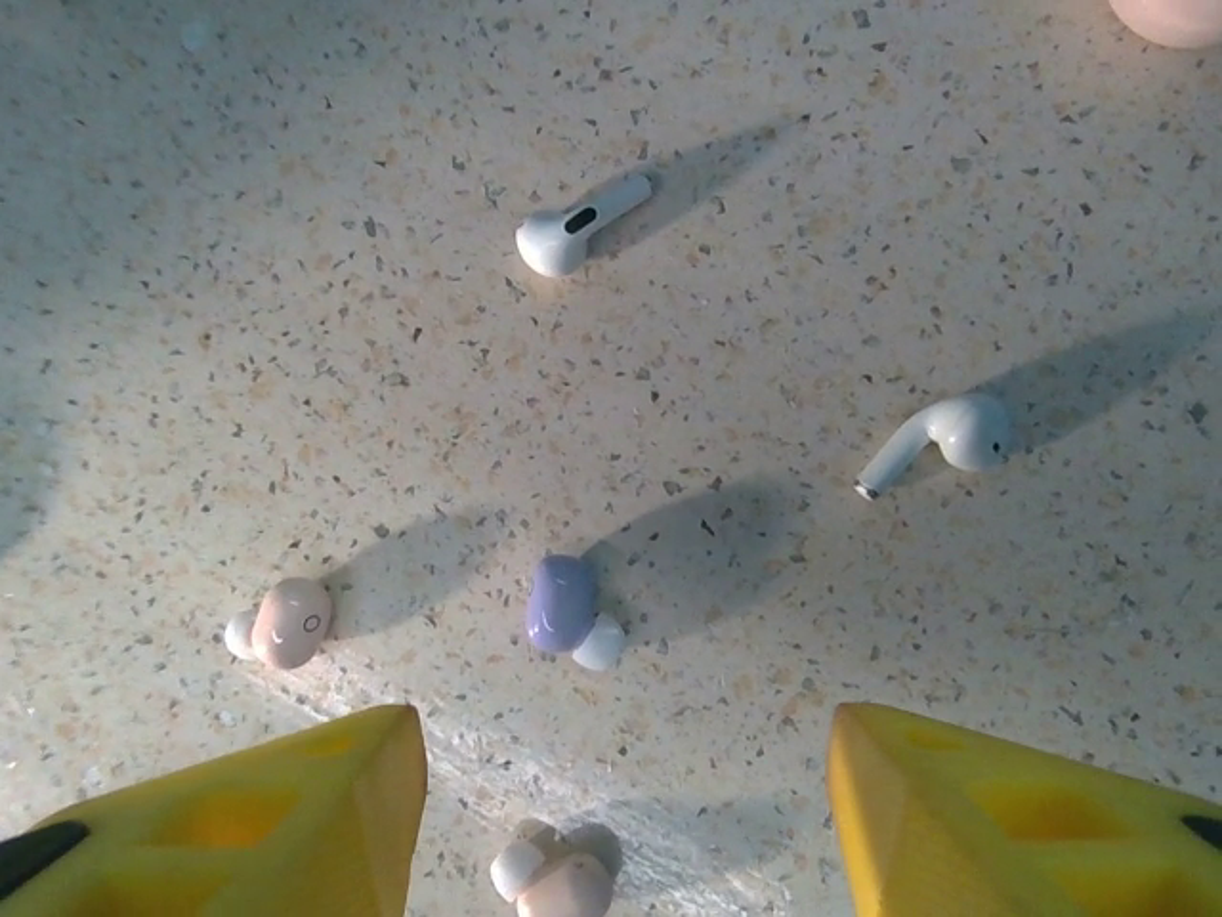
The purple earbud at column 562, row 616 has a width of two centimetres.
